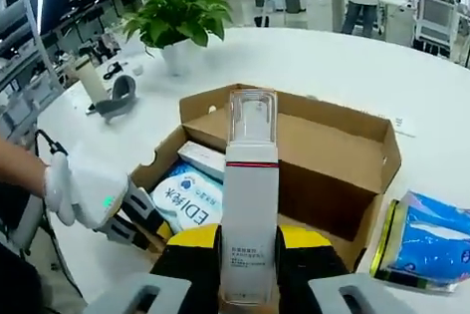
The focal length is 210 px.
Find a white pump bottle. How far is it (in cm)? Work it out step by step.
Position in the image: (249, 207)
Endpoints: (223, 196), (277, 198)
Size in the image = sqrt((277 - 223)**2 + (198 - 196)**2) = 54 px
Real size ~ 2.7 cm
Depth = focal length * real size / size in the image = 210 * 2.7 / 54 = 10.5 cm
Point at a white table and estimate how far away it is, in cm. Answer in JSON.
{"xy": [346, 68], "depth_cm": 55.5}
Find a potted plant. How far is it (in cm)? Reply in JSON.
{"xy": [178, 18], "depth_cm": 55.6}
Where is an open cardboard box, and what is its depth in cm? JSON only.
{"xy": [346, 150], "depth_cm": 26.0}
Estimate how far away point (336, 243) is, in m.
0.223
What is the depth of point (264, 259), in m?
0.092
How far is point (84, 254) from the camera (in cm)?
24.7
